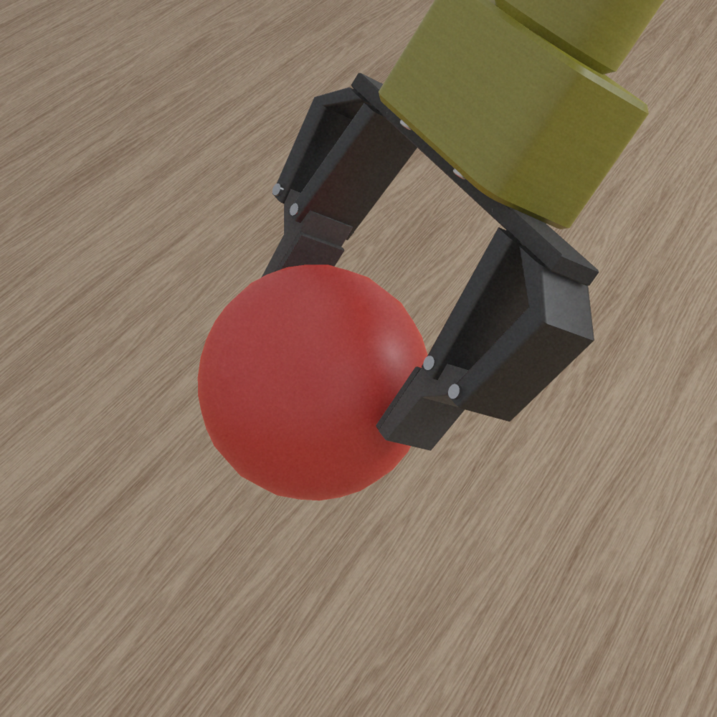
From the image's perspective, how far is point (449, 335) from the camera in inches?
15.59

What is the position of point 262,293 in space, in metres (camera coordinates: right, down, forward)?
(-0.032, -0.022, 0.430)

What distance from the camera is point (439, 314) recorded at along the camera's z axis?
1.088 metres

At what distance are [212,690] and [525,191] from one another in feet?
1.541

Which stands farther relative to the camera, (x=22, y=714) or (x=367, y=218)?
(x=367, y=218)

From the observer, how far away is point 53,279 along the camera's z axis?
45.12 inches

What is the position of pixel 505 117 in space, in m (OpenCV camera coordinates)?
(0.044, -0.072, 0.385)

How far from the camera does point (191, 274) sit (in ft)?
3.767

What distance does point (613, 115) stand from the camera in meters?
0.391

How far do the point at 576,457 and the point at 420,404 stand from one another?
547mm

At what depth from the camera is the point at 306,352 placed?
0.412 m

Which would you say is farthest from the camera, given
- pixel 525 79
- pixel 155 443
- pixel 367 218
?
pixel 367 218

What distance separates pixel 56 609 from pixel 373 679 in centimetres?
21.1

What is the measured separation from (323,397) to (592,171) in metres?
0.110

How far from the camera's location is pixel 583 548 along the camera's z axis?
85.7 cm

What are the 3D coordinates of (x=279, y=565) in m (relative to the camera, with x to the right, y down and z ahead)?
(-0.052, 0.136, 0.850)

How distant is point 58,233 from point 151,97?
30.7cm

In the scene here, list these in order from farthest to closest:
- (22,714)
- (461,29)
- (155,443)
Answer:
(155,443) → (22,714) → (461,29)

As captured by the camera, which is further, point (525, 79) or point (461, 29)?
point (461, 29)

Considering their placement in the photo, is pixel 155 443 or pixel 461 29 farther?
pixel 155 443

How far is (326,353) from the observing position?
0.411 meters

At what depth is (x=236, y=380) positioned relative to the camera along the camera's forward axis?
0.421m

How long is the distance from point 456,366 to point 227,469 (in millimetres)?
549
